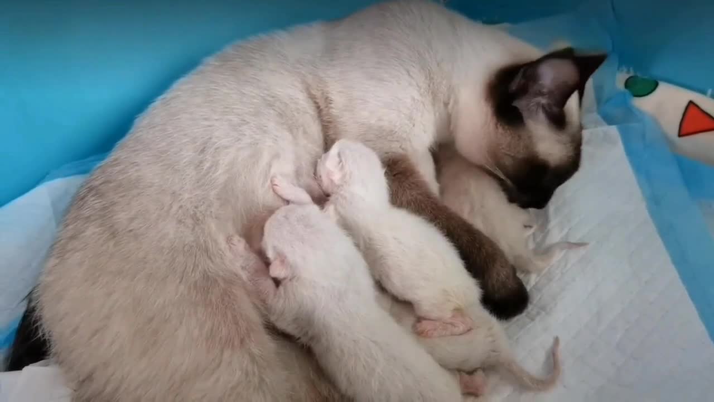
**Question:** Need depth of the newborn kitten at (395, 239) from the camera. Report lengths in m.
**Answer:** 0.462m.

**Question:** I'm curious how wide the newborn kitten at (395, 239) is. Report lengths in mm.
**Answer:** 37mm.

